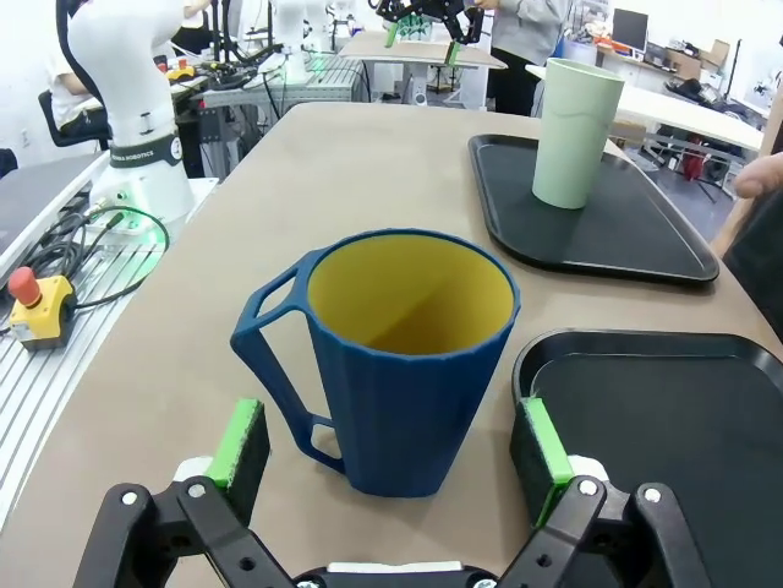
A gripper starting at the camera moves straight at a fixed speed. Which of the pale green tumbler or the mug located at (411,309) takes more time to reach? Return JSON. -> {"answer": "the pale green tumbler"}
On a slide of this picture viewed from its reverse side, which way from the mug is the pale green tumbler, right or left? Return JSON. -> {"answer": "left"}
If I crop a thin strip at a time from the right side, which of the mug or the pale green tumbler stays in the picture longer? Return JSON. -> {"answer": "the mug"}
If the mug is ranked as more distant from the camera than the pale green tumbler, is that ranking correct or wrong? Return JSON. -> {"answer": "wrong"}
